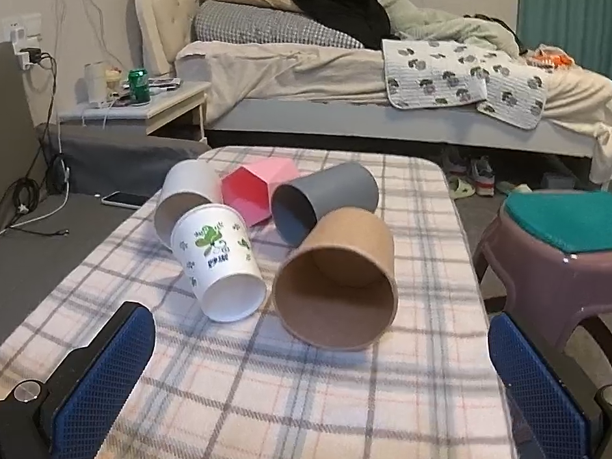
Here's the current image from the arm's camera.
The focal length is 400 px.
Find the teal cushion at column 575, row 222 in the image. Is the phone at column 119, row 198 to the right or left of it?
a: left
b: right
a

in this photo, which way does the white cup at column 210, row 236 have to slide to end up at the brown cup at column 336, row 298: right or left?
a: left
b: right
b

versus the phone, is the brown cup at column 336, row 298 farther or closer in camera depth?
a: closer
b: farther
a

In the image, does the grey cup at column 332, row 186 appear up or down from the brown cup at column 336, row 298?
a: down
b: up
b

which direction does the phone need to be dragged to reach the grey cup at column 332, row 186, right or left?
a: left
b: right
b

